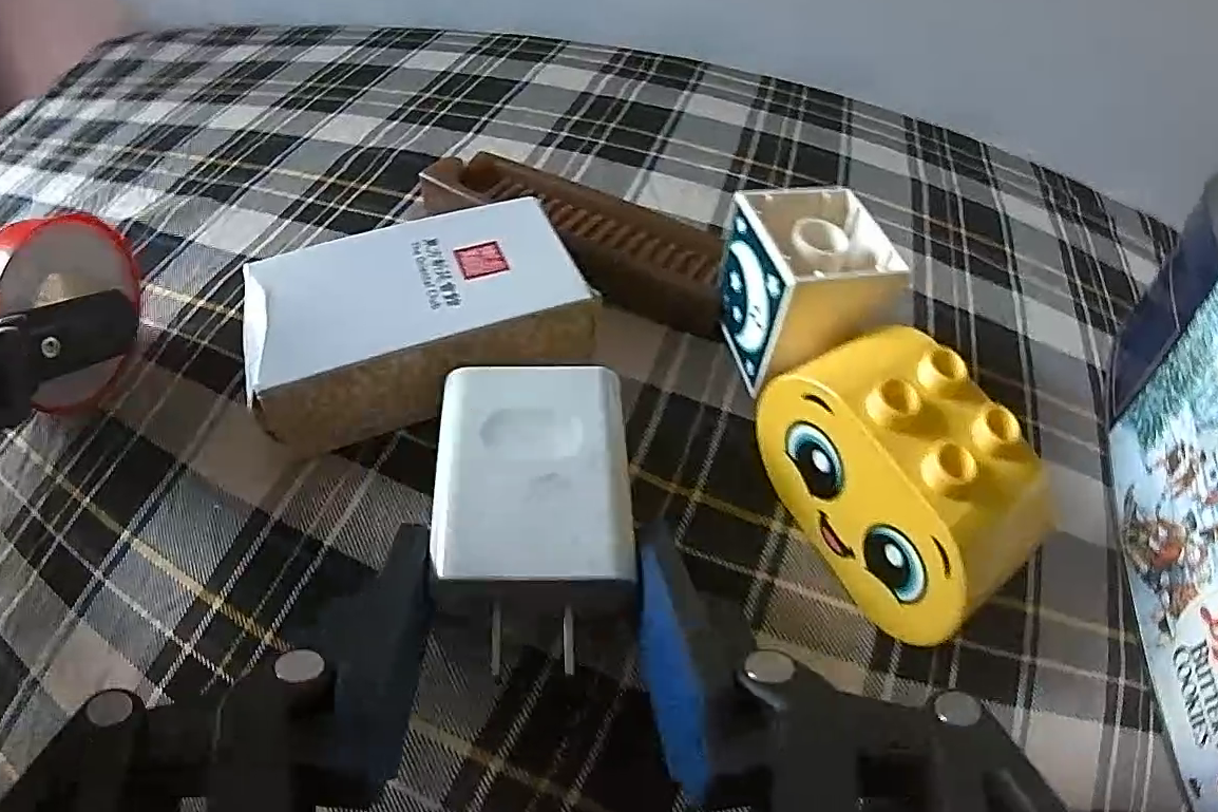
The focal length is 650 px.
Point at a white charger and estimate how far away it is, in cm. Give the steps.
Location: (532, 489)
Opposite edges: (431, 523), (630, 515)
Size in pixels = √((630 − 431)² + (523 − 515)²) = 199 px
Actual size ≈ 3.5 cm
Distance = focal length × actual size ÷ size in pixels = 650 × 3.5 ÷ 199 = 11.4 cm
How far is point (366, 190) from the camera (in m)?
0.214
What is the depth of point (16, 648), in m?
0.113
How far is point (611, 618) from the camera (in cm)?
11.7
